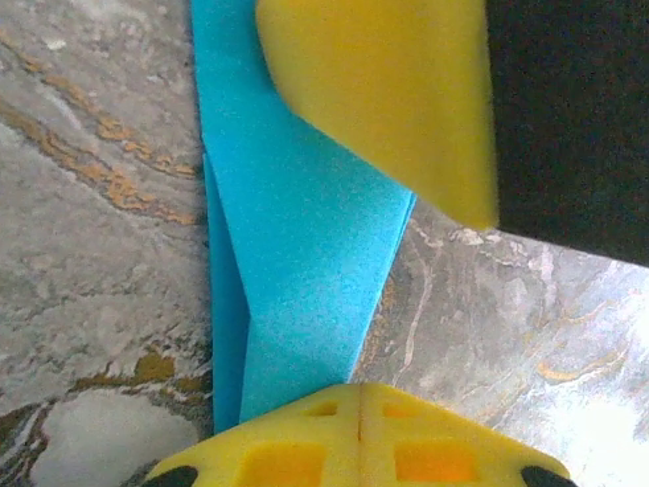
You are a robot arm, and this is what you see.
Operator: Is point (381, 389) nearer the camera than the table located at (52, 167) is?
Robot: No.
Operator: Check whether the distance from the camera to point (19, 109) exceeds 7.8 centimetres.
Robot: No.
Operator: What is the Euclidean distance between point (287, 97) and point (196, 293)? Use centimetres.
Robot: About 3.1 centimetres.
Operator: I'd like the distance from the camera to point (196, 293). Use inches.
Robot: About 3.0 inches.
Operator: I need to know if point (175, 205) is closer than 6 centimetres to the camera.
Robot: No.
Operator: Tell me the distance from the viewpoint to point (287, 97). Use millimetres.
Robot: About 73 millimetres.
